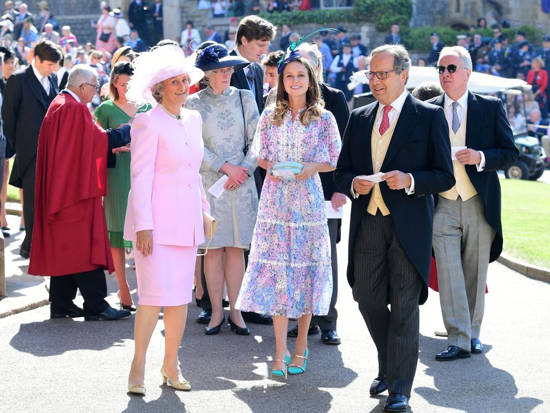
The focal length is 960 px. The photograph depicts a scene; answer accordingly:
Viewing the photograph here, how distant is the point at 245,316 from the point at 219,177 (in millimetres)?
1297

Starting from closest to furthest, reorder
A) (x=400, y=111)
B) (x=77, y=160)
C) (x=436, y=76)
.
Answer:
(x=400, y=111) < (x=77, y=160) < (x=436, y=76)

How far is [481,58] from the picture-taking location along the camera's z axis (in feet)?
95.0

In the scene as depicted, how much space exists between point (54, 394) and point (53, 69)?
15.9 ft

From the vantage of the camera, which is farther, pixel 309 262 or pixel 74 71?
pixel 74 71

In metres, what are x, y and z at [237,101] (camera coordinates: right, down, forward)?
(-0.28, -0.79, 7.24)

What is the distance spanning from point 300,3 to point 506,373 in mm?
30606

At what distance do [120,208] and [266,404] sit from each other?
3.20m

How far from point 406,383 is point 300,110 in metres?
1.95

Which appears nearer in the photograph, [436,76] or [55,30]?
[436,76]

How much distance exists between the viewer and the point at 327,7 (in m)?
35.7

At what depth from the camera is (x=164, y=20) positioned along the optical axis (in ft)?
124

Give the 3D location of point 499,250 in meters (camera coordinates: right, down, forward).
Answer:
(1.62, 0.32, 6.95)

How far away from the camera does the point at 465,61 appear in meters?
6.73

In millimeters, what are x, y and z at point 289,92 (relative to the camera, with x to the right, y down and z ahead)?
(97, -734, 6232)

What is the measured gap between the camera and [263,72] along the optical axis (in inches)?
329

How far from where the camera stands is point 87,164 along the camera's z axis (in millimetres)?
7477

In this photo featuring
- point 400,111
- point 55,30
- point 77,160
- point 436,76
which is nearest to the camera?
point 400,111

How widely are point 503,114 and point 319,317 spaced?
1.98 m

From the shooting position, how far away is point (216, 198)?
7.20 meters

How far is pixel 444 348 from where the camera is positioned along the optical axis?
22.7 feet

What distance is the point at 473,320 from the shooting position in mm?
6917

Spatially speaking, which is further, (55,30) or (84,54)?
(55,30)
